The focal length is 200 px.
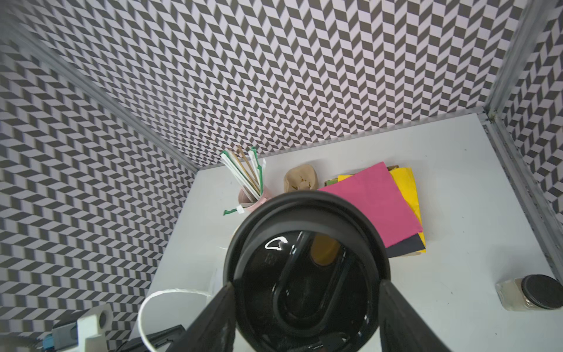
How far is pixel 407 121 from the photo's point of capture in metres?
0.654

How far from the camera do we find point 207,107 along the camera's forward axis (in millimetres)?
678

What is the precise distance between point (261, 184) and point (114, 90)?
0.604 metres

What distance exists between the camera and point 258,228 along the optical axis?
0.290 ft

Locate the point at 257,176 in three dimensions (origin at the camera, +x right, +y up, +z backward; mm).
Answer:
(-119, 18, -569)

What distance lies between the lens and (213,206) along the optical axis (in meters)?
0.792

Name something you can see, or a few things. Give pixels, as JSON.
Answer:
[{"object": "black lid", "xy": [304, 267]}]

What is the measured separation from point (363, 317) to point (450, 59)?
0.653 metres

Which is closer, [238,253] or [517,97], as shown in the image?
[238,253]

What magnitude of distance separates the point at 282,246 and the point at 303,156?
66.0cm

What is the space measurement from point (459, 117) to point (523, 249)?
0.363 metres

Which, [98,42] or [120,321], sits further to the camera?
[120,321]

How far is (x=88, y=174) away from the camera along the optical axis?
63.1 centimetres

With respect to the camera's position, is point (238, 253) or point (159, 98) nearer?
point (238, 253)

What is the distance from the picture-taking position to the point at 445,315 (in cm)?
38.6

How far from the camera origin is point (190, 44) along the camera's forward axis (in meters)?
0.518

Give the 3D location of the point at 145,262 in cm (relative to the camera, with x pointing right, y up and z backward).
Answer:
(-58.9, -28.4, -75.6)

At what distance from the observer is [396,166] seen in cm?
52.3
